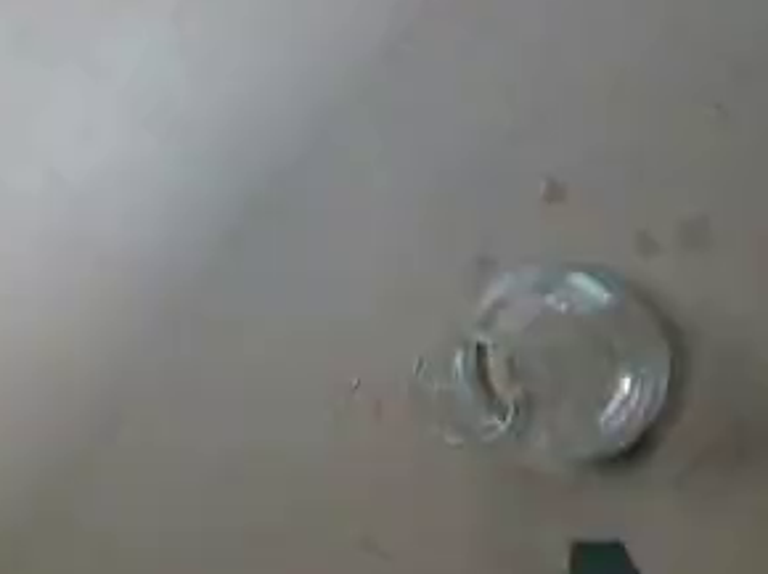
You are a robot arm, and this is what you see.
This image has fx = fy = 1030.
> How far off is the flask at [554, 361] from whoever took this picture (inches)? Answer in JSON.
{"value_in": 17.5}
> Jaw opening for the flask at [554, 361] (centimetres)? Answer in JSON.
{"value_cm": 11.0}
